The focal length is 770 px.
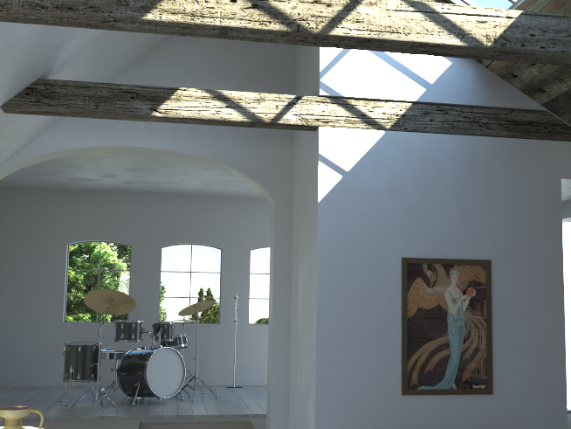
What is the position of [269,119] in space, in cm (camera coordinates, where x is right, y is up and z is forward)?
(-12, 74, 599)

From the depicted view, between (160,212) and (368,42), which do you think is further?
(160,212)

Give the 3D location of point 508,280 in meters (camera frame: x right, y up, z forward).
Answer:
(1.78, -0.53, 6.10)

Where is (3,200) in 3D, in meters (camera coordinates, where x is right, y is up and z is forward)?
(-4.22, 0.21, 11.85)

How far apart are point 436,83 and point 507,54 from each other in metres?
1.95

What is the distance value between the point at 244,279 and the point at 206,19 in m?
8.51

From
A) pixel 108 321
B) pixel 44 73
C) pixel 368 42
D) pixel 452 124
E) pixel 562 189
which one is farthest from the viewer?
pixel 108 321

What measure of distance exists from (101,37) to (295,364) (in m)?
3.13

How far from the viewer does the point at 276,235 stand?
7.16m

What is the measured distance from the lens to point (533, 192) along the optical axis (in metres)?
6.23

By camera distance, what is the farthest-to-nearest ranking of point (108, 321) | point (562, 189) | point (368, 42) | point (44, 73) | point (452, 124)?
point (108, 321)
point (562, 189)
point (452, 124)
point (44, 73)
point (368, 42)

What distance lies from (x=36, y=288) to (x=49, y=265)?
394 mm

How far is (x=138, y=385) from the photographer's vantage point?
31.1 ft

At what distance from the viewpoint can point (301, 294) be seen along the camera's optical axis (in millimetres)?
6534

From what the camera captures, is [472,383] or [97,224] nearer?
[472,383]

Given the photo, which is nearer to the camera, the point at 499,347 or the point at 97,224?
the point at 499,347

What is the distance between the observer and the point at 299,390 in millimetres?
6449

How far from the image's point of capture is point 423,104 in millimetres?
6193

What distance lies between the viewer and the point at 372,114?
6117 millimetres

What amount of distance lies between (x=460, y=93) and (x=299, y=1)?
2571 mm

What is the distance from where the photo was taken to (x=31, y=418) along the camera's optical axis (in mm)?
8354

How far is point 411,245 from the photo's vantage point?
602 cm

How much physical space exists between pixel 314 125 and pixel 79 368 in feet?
16.6
